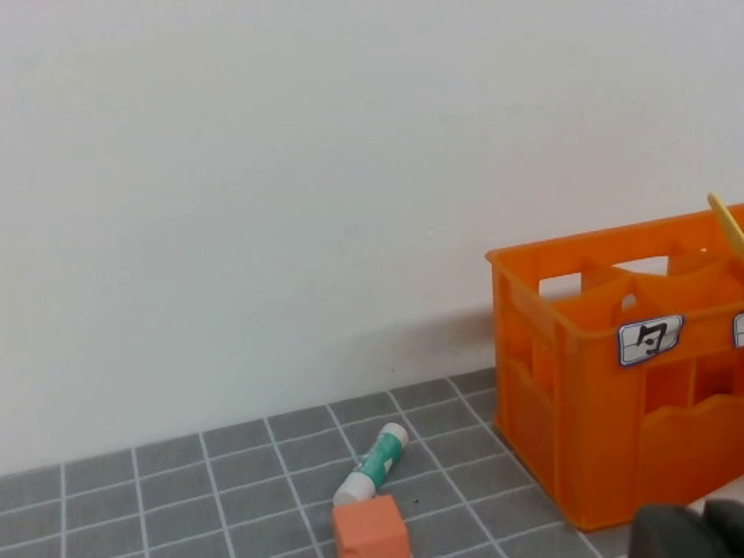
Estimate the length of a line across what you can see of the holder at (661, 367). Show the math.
True size ≈ 19.1 cm
Edges: (636, 226), (689, 500)
Size in pixels = √((689 - 636)² + (500 - 226)²) = 279 px
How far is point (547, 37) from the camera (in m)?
0.60
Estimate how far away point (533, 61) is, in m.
0.61
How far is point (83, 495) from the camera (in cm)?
60.3
